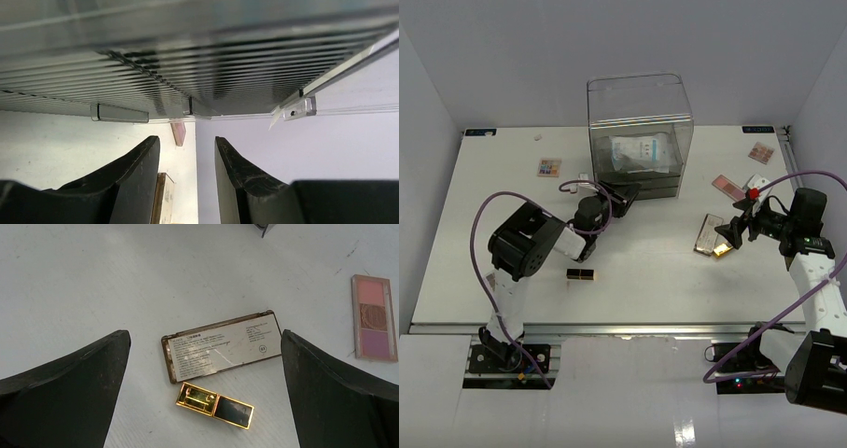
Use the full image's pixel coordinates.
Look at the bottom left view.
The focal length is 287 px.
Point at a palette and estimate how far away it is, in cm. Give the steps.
Location: (223, 345)
Edge pixels: (217, 323), (228, 369)
Size in the image = sqrt((228 - 217)**2 + (369 - 323)**2) = 47 px
Real size ~ 5.0 cm
Depth = focal length * real size / size in the image = 287 * 5.0 / 47 = 30.5 cm
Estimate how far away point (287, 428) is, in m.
0.294
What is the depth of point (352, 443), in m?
0.074
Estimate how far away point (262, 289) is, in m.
0.343
